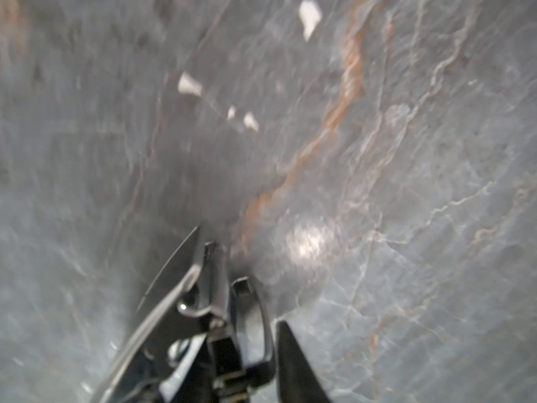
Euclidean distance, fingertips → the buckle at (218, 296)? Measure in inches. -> 1.3in away.
